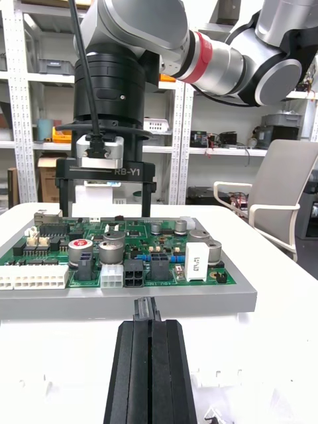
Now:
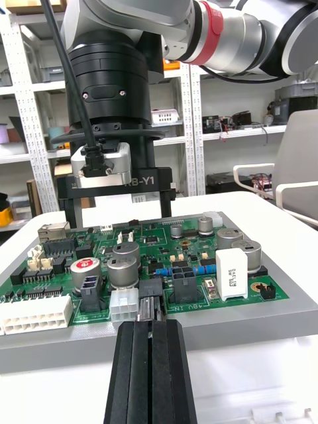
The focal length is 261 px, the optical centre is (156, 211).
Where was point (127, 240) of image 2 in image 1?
[113, 231]
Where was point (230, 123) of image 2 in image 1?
[216, 140]
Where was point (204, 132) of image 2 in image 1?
[191, 145]
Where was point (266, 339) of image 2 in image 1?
[215, 312]
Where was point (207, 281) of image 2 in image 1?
[176, 267]
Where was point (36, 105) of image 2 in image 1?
[29, 94]
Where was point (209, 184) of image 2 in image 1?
[189, 196]
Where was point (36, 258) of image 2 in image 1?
[34, 237]
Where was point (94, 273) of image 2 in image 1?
[88, 250]
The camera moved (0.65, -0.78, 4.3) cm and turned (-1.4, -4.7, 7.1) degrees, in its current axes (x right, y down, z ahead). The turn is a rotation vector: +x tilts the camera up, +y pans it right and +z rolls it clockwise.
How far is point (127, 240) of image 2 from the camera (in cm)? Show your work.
In image 1: (113, 231)
Lens distortion: small
Without the rotation = (113, 231) rotated by (1.4, 4.7, -7.1) degrees = (137, 228)
Parallax in y = 228 − 240 = -12 px
Pixels from centre = 228 − 211 = 17 px
Depth = (focal length × move down − pixels from centre × move ahead) / parallax = (261 × (-0.78) − 17 × 4.3) / (-12) = (-203.58 − 73.1) / (-12) = -276.68 / (-12) = 23.1 cm
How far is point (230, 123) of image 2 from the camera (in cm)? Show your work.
In image 1: (216, 140)
Lens distortion: small
Without the rotation = (216, 140) rotated by (1.4, 4.7, -7.1) degrees = (229, 123)
Parallax in x = 229 − 230 = -1 px, too small to triangulate
Depth by eye ≈ 263.6 cm
